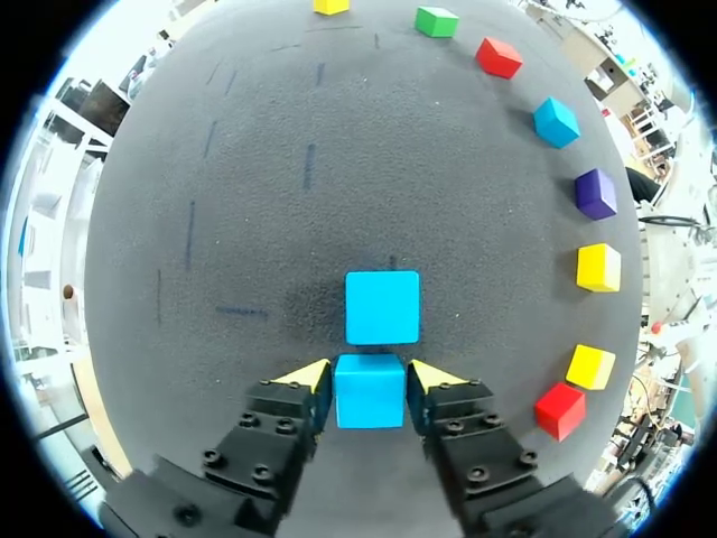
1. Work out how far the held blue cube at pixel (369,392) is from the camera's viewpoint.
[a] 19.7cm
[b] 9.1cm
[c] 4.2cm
[b]
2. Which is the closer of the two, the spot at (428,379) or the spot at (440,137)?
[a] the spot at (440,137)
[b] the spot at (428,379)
[b]
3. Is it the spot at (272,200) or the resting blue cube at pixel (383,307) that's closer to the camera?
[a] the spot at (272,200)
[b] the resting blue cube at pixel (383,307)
[b]
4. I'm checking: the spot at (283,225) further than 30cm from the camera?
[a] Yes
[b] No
[b]
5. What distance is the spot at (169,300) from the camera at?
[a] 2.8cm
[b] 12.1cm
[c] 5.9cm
[b]
